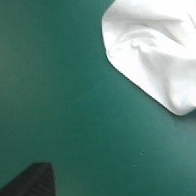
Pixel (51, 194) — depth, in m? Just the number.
0.119

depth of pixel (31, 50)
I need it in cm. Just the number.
43.0

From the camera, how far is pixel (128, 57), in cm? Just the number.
39.8

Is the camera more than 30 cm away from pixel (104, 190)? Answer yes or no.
yes

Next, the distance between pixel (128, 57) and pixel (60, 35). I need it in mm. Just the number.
81

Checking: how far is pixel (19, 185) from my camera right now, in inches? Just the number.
4.1

